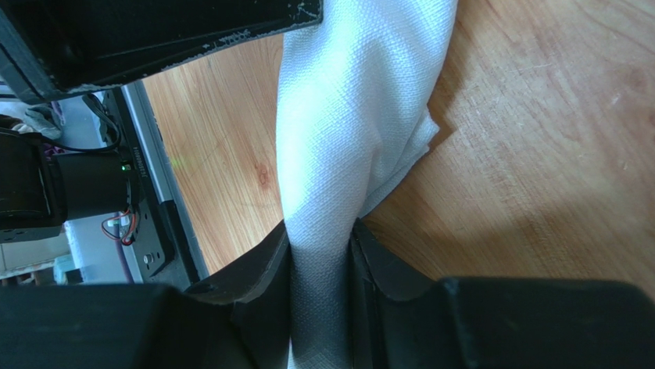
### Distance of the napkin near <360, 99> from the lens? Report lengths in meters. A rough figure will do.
About 0.11 meters

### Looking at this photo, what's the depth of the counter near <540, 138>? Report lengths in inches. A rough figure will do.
About 4 inches

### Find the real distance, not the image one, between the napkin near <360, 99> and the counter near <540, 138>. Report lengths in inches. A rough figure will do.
About 2 inches

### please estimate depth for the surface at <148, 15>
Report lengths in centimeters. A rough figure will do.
About 9 centimeters

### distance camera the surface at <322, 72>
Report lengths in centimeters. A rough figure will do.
About 11 centimeters

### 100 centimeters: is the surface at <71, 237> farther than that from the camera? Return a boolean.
False

